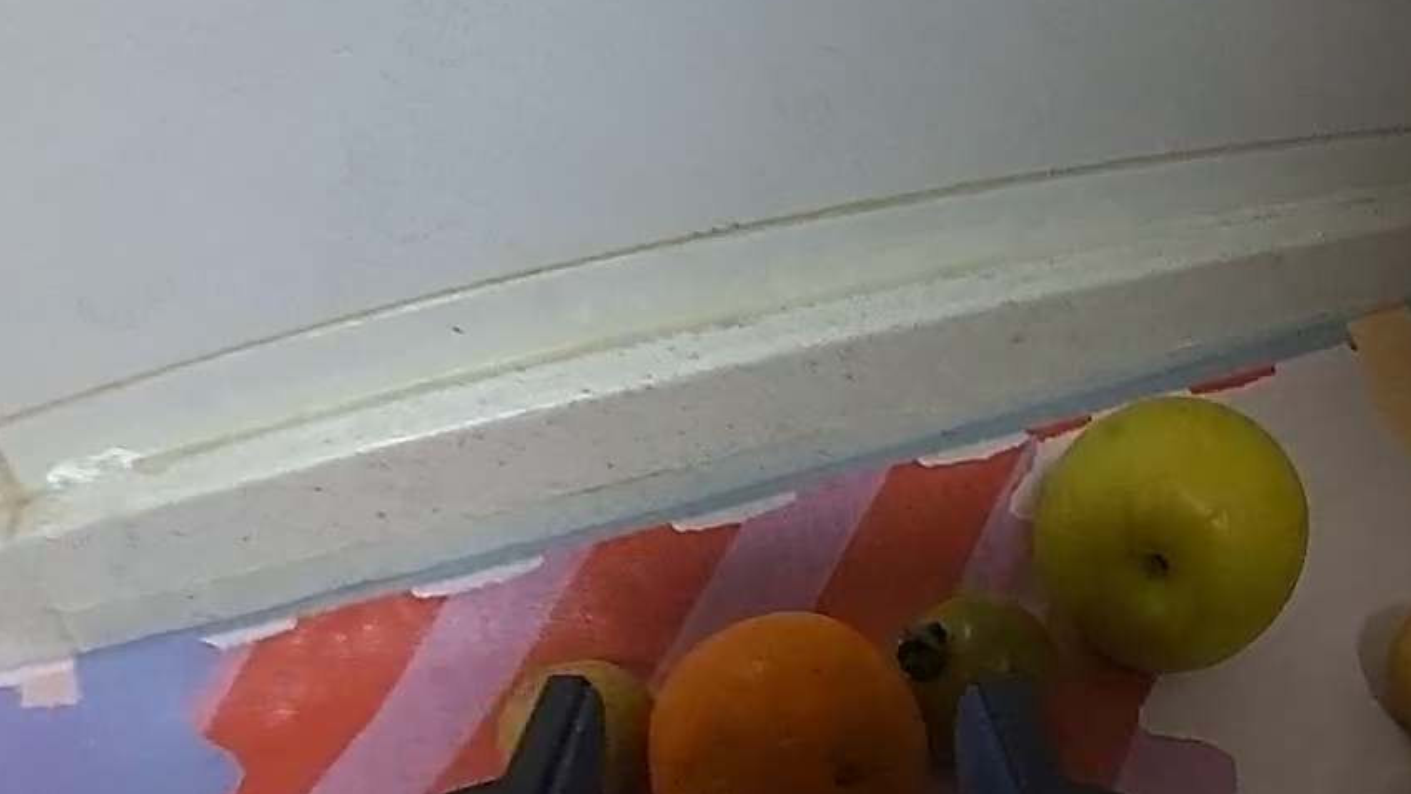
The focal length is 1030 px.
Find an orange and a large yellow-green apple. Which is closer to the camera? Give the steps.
Orange: pixel (787, 769), depth ≈ 13.2 cm
Large yellow-green apple: pixel (1170, 535), depth ≈ 15.3 cm
Comparison: 13.2 < 15.3
Closer: orange
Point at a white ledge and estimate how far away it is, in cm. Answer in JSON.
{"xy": [624, 408], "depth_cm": 18.8}
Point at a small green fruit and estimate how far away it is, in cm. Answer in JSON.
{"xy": [985, 643], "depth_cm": 15.6}
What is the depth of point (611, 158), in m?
0.174
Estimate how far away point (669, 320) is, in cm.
19.3
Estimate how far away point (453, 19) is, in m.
0.150
